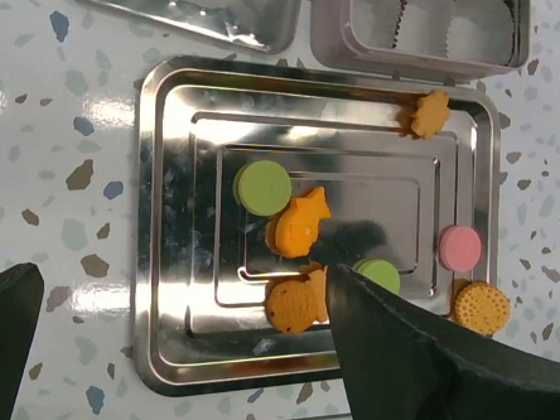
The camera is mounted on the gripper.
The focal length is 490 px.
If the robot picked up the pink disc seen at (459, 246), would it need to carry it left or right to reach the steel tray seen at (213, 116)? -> Left
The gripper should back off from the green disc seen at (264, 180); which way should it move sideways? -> Left
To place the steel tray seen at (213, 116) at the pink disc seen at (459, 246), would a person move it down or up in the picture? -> Down
